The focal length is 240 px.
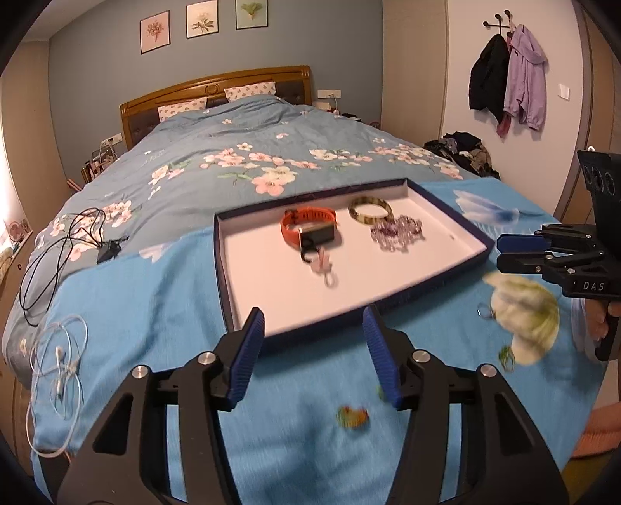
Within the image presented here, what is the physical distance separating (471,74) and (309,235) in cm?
184.0

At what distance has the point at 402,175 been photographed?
647 millimetres

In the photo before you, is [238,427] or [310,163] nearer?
[238,427]

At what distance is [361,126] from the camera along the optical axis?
3.827 feet

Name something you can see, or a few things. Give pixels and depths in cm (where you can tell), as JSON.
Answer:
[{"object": "floor", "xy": [594, 471]}, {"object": "orange watch", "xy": [307, 223]}, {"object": "green ring", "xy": [507, 356]}, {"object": "purple bead bracelet", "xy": [396, 233]}, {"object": "dark-rimmed white tray", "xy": [272, 334], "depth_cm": 15.5}, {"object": "orange-green ring", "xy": [351, 416]}]

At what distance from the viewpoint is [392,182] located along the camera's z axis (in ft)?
1.168

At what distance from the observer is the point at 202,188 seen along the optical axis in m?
0.498

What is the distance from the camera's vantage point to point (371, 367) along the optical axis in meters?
0.164

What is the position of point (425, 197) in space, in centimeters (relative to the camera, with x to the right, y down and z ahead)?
(17.1, -8.1, 33.2)

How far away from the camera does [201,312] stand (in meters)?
0.202

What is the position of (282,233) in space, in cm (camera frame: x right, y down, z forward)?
(-3.6, -1.9, 27.5)

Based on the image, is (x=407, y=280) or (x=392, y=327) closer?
(x=392, y=327)

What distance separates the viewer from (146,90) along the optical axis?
138.9 cm

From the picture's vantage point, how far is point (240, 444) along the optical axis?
11.5cm

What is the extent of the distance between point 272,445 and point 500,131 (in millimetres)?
1909

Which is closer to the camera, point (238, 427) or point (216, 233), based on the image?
point (238, 427)

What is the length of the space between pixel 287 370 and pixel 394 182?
0.314 metres

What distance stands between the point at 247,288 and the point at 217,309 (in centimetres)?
3.7
